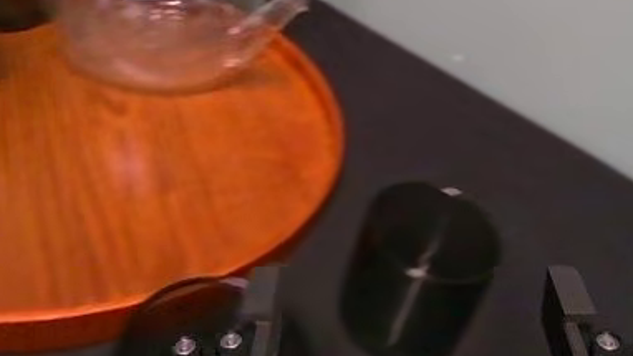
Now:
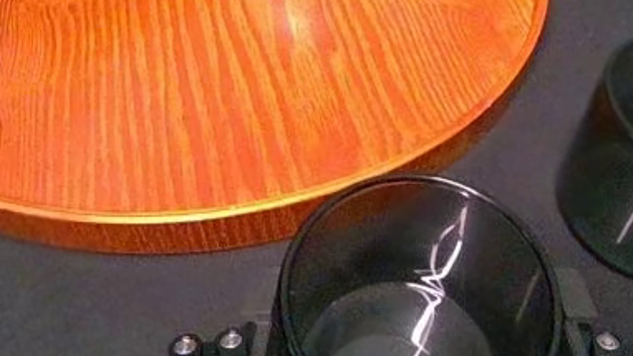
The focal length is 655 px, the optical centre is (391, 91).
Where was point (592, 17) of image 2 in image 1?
[375, 171]
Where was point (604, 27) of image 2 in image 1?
[383, 178]
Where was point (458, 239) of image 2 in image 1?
hidden
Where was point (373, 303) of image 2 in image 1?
out of view
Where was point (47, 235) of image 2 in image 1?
out of view
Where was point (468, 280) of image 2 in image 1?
out of view
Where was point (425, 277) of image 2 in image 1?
out of view
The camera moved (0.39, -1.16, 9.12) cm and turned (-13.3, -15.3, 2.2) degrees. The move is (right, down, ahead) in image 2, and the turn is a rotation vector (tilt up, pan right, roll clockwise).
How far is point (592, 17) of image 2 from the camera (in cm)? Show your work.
Match in image 1: (375, 171)
Lens distortion: small
With the camera's turn undone = (375, 171) rotated by (13.3, 15.3, -2.2) degrees = (554, 15)
Disparity in x = 554 - 592 = -38 px
Pixels from centre = 554 - 391 = 163 px
Depth = (focal length × move right - pixels from centre × move ahead) / disparity = (655 × 0.39 - 163 × 9.12) / (-38) = (255.45 - 1486.56) / (-38) = -1231.11 / (-38) = 32.4 cm
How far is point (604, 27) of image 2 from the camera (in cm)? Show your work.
Match in image 1: (383, 178)
Lens distortion: small
With the camera's turn undone = (383, 178) rotated by (13.3, 15.3, -2.2) degrees = (563, 21)
Disparity in x = 563 - 604 = -41 px
Pixels from centre = 563 - 391 = 172 px
Depth = (focal length × move right - pixels from centre × move ahead) / disparity = (655 × 0.39 - 172 × 9.12) / (-41) = (255.45 - 1568.64) / (-41) = -1313.19 / (-41) = 32.0 cm
